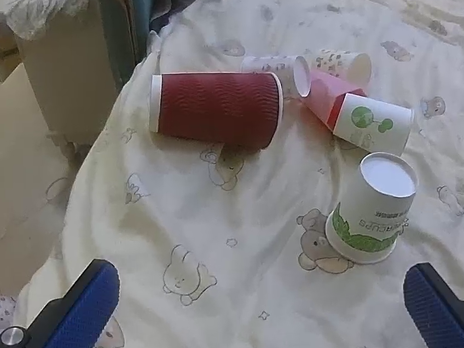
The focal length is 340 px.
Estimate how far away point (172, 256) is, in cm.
25.0
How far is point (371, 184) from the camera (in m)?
0.249
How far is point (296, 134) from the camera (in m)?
0.410
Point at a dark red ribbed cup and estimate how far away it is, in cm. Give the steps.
Pixel: (238, 109)
Edges: (149, 111), (282, 111)
Apparent size = 282 - 149 = 133 px
Physical size ≈ 13.1 cm
Distance from the camera = focal length * physical size / apparent size = 340 * 13.1 / 133 = 33.5 cm
